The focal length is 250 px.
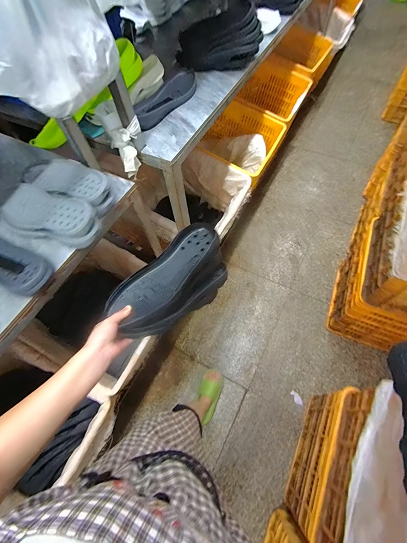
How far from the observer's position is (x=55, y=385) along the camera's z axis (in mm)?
408

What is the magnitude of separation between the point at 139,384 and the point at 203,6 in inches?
77.65

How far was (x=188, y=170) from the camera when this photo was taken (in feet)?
4.561

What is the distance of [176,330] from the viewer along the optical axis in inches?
55.39

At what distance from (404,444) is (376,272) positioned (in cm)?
77.8

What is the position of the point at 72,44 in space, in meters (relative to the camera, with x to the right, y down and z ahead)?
(-0.229, -0.397, 0.444)

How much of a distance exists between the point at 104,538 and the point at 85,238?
479mm

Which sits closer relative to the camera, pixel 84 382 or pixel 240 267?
pixel 84 382

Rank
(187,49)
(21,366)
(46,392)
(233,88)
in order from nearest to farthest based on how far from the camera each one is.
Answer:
(46,392)
(233,88)
(187,49)
(21,366)

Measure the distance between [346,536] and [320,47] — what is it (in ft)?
8.744

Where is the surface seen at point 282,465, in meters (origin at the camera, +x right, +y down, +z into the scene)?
(0.341, 0.836, 1.095)

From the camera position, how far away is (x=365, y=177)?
1.888 metres

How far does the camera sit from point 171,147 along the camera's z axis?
2.352ft

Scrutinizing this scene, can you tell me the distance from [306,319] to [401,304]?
51.1 centimetres

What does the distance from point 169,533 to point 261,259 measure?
4.751 feet

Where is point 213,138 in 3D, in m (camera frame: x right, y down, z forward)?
(0.069, -0.900, 1.715)

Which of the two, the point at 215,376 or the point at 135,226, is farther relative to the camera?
the point at 135,226

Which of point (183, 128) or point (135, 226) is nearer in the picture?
point (183, 128)

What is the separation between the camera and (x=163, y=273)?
0.576 m

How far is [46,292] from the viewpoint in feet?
1.781

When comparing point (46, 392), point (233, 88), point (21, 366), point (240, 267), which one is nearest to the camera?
point (46, 392)

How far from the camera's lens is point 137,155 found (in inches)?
28.82

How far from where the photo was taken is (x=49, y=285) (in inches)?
21.31
